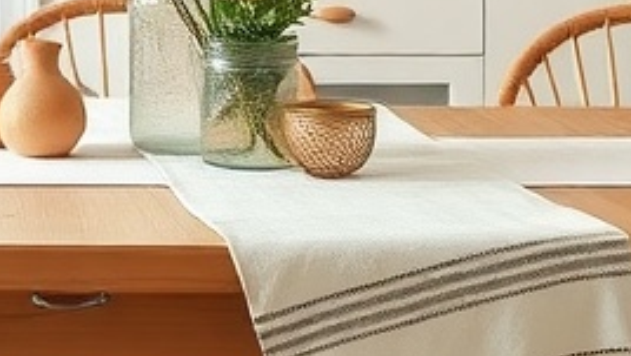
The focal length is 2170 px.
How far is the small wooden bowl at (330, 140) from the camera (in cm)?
234.0
